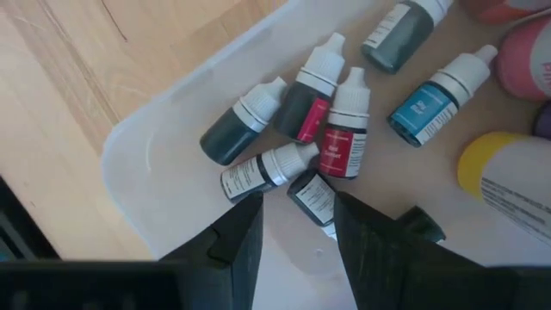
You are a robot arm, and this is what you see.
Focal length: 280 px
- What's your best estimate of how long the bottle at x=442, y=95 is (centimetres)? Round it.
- Estimated 5 centimetres.
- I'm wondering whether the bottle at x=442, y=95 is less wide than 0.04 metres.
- Yes.
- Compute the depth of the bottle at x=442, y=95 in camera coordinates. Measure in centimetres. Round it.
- About 11 centimetres from the camera.
